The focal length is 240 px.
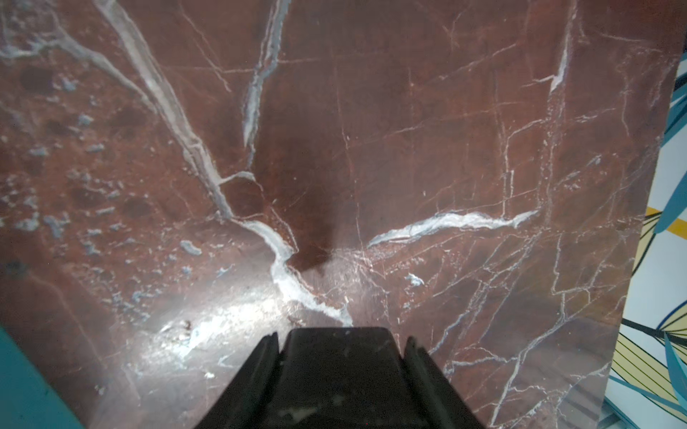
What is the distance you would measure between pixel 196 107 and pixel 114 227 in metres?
0.063

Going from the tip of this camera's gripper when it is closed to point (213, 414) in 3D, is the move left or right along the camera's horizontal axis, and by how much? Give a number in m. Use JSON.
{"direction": "left", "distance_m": 0.032}

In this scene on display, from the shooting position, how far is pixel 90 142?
99 millimetres

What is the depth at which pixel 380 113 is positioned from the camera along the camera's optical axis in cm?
12.7

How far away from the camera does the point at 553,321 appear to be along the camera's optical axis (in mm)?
220

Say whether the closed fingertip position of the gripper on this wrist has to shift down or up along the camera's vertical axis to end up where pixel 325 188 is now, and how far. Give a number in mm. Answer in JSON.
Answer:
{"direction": "up", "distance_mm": 62}

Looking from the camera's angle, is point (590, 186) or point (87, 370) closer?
point (87, 370)

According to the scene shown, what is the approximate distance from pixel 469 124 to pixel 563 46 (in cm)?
7.3

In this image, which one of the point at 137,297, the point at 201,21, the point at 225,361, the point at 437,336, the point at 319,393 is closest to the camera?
the point at 319,393

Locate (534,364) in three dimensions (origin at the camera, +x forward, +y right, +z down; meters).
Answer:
(0.231, 0.189, 0.137)

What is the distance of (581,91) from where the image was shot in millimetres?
158

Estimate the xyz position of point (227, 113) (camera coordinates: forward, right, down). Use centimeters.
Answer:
(10.9, -5.0, -4.1)

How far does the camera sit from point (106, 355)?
12.3 cm

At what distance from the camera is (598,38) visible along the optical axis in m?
0.150

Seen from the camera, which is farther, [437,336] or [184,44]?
[437,336]

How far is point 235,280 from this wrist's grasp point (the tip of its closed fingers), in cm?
6.8

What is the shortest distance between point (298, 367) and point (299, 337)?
0.71 inches

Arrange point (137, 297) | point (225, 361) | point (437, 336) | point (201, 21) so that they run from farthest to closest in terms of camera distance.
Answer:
point (437, 336)
point (225, 361)
point (137, 297)
point (201, 21)

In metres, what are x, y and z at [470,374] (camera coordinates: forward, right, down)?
(0.208, 0.115, 0.131)

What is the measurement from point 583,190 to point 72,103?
306 millimetres

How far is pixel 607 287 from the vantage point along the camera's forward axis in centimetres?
22.9

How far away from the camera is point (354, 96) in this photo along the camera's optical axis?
0.397 feet

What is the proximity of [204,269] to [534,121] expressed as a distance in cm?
21.4

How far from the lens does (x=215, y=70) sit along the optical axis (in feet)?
0.339

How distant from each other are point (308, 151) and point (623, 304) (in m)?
0.349

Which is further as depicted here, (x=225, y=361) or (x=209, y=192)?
(x=225, y=361)

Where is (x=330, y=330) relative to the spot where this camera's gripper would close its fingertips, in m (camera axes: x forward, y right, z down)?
(0.011, -0.004, -0.002)
